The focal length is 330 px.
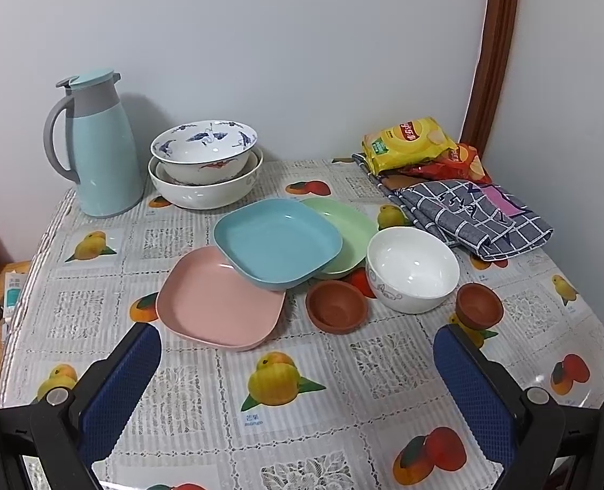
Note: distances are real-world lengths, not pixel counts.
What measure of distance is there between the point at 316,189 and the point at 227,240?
0.790 ft

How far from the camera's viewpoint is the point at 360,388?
0.314 metres

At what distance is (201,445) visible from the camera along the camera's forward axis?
0.252 m

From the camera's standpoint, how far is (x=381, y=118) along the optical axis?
694 mm

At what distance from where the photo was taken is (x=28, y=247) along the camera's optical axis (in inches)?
23.62

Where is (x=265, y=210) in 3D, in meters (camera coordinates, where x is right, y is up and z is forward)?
(-0.050, 0.046, 0.445)

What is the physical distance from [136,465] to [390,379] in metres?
0.271

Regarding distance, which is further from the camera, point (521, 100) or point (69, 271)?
point (521, 100)

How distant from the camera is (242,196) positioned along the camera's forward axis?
1.683 feet

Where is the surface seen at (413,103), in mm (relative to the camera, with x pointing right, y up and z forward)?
(262, 329, 691)

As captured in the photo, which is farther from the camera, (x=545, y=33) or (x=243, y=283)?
(x=545, y=33)

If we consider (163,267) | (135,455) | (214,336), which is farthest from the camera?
(163,267)

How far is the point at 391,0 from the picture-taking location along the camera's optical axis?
0.518 m

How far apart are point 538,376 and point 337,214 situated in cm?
38.2

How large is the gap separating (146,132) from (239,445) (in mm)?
554

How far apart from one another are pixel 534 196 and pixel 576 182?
0.132 meters

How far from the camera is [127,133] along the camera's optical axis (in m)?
0.459

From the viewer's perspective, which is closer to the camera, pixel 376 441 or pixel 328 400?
pixel 376 441

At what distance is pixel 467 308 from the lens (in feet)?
1.299

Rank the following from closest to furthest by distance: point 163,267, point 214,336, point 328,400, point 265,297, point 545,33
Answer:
point 328,400, point 214,336, point 265,297, point 163,267, point 545,33

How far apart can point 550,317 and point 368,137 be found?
0.487 m

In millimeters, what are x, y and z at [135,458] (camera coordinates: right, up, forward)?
(-153, -200, 229)

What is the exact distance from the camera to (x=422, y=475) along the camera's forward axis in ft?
0.789
